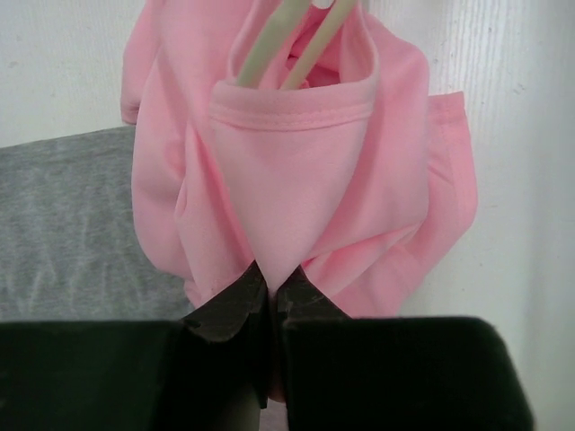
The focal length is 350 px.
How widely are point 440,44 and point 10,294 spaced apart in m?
0.417

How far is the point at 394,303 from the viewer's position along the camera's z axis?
0.920 ft

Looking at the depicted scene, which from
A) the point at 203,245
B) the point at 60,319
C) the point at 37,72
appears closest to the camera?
the point at 203,245

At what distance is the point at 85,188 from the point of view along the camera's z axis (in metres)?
0.293

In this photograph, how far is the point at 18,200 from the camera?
29.7cm

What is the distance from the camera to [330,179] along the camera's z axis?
134 mm

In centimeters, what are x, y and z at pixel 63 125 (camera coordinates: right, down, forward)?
(-18.6, -7.8, 28.5)

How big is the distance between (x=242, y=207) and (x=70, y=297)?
0.872 feet

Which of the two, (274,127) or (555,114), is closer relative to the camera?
(274,127)

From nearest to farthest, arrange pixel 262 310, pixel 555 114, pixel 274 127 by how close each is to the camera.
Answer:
pixel 262 310, pixel 274 127, pixel 555 114

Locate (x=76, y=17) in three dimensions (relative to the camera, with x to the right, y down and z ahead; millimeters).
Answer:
(-163, -155, 266)

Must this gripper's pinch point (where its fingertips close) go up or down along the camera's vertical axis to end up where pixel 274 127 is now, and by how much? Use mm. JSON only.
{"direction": "up", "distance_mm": 50}

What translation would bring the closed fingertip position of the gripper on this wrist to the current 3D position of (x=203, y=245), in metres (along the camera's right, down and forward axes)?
(-0.032, -0.005, 0.002)

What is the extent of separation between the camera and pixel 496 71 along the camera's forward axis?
0.830 ft

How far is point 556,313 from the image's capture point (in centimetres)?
29.0

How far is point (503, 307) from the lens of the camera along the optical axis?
29.3 centimetres

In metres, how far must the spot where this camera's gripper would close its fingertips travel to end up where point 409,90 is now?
0.136

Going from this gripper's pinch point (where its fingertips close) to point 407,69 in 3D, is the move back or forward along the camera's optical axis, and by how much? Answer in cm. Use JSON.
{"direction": "forward", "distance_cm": 6.6}

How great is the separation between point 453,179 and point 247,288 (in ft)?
0.722

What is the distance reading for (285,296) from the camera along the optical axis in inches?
3.70

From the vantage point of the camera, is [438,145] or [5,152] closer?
[438,145]

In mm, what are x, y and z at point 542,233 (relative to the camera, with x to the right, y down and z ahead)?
(200, 11, 276)

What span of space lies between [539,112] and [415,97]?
120mm

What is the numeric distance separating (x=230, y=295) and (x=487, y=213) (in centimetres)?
25.2

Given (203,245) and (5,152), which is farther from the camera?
(5,152)

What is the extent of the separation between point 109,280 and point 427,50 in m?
0.321

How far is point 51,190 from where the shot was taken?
29.5 cm
